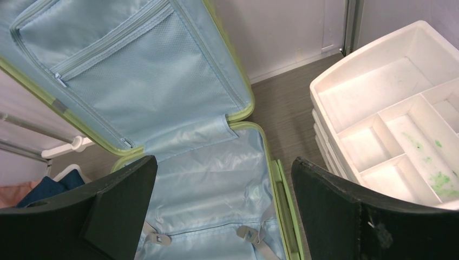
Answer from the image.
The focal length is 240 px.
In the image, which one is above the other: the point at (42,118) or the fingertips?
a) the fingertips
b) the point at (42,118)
b
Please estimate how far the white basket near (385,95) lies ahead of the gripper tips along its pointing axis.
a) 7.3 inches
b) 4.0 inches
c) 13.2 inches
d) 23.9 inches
a
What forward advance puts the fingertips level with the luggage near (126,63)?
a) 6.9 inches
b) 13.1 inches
b
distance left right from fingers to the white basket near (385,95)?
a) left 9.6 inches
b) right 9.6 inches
b
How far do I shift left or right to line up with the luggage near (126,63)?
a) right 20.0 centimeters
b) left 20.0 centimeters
b
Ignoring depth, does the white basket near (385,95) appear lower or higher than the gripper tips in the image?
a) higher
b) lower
a
